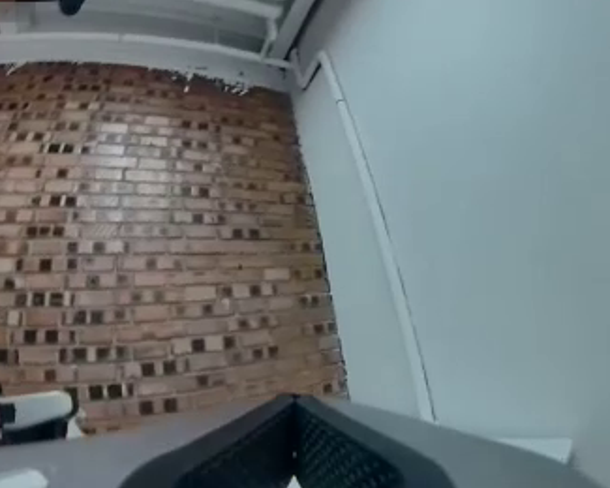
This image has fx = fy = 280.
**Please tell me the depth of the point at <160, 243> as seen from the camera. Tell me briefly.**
Measured from the camera, the point at <160, 243> is 96.9 centimeters away.

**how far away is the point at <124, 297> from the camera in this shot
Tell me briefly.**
The point at <124, 297> appears at a camera distance of 84.4 centimeters.

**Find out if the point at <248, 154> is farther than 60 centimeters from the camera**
yes

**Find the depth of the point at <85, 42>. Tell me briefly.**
The camera sees the point at <85, 42> at a depth of 100.6 centimeters.

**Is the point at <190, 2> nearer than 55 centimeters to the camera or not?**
no

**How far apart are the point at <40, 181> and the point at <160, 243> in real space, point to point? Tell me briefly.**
A string stretched from the point at <40, 181> to the point at <160, 243> would measure 54.3 centimeters.

